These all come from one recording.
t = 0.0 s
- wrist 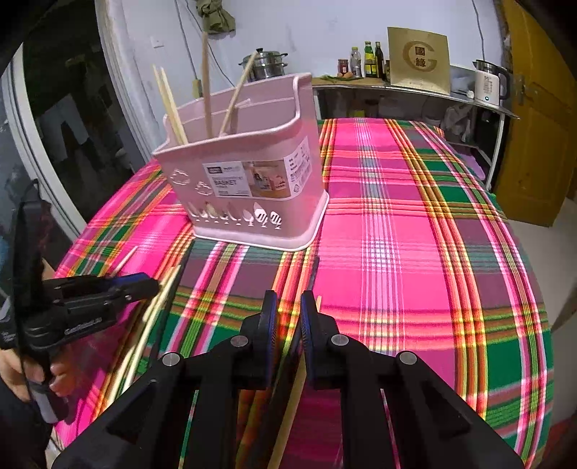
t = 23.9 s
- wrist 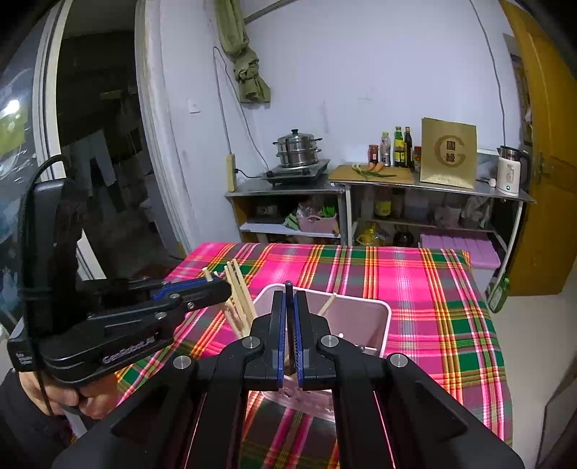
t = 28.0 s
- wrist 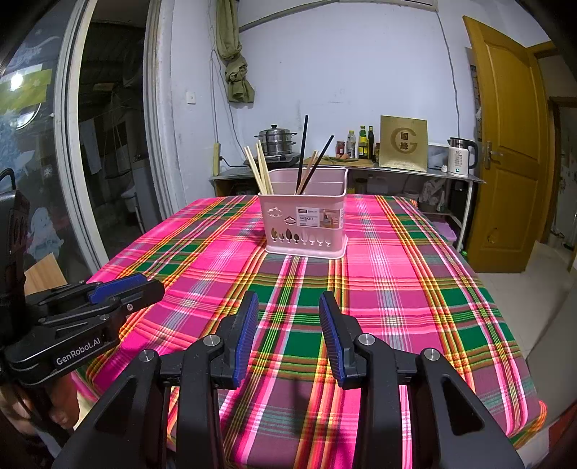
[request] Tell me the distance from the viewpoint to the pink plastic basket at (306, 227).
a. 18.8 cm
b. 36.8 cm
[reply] b. 36.8 cm
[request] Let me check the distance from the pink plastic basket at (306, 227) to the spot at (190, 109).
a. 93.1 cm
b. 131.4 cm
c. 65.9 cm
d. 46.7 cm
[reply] b. 131.4 cm
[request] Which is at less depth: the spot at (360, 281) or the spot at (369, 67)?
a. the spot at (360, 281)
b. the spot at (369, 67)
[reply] a. the spot at (360, 281)
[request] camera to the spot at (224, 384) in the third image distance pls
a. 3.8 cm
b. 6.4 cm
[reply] b. 6.4 cm
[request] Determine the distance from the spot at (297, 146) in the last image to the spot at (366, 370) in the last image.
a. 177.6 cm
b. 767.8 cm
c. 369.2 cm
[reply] a. 177.6 cm
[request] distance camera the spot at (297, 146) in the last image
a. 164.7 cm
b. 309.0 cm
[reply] a. 164.7 cm
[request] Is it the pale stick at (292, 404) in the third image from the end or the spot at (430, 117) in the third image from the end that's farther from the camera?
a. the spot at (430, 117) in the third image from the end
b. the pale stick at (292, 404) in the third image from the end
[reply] a. the spot at (430, 117) in the third image from the end
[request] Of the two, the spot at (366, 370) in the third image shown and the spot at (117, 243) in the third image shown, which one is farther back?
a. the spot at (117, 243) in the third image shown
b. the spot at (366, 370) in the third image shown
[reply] a. the spot at (117, 243) in the third image shown
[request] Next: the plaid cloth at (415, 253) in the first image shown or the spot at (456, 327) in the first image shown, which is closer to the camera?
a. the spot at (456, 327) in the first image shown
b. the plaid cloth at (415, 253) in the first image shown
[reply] a. the spot at (456, 327) in the first image shown
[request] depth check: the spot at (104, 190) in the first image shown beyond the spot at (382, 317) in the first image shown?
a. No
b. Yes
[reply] b. Yes
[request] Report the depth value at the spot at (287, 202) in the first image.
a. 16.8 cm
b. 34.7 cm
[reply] a. 16.8 cm
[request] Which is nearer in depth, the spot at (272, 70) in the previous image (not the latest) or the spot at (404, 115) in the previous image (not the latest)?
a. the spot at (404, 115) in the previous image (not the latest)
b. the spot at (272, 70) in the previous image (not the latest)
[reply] a. the spot at (404, 115) in the previous image (not the latest)
